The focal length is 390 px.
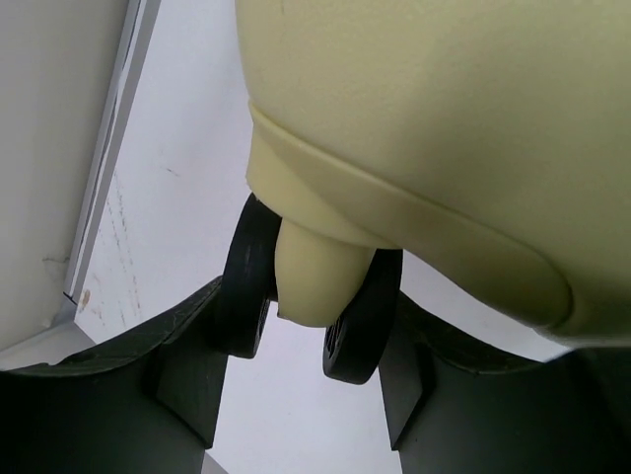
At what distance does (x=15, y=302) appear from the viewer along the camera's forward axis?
18.93 inches

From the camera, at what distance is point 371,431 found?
1.154ft

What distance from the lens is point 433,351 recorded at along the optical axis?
78mm

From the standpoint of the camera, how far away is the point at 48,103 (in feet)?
1.172

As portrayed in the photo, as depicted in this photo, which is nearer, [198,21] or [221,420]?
[198,21]

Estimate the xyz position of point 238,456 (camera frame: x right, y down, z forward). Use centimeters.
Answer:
(-9.4, 25.1, 45.0)

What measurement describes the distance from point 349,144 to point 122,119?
38.7 cm

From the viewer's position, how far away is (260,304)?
4.08 inches

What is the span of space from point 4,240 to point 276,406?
342 millimetres

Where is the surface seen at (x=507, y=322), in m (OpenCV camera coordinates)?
(0.133, 0.056, 0.270)

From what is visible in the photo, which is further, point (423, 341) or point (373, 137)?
point (423, 341)

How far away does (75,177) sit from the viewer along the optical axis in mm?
438

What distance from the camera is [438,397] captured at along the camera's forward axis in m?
0.069

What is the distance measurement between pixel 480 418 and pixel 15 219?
0.495 m

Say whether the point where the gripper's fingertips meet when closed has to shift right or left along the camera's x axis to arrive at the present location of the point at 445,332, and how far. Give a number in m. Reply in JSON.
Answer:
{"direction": "right", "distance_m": 0.035}

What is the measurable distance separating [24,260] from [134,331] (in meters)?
0.469

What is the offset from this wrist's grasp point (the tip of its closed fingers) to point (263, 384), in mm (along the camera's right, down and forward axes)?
(-50, 129, 244)

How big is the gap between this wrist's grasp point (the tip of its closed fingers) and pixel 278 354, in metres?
0.242

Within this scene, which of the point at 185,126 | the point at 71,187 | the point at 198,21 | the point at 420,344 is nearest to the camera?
the point at 420,344

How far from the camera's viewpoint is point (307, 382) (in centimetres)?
36.8

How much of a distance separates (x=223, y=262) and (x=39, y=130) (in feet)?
0.714

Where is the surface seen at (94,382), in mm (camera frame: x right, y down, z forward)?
(-33, 20, 56)

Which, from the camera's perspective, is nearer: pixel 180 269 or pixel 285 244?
pixel 285 244

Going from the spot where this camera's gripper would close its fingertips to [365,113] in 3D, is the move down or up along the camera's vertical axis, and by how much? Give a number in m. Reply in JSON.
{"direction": "up", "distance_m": 0.036}

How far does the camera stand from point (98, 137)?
417 millimetres

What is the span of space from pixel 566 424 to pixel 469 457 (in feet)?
0.094

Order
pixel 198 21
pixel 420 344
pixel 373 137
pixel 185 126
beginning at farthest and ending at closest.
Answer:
pixel 185 126
pixel 198 21
pixel 420 344
pixel 373 137
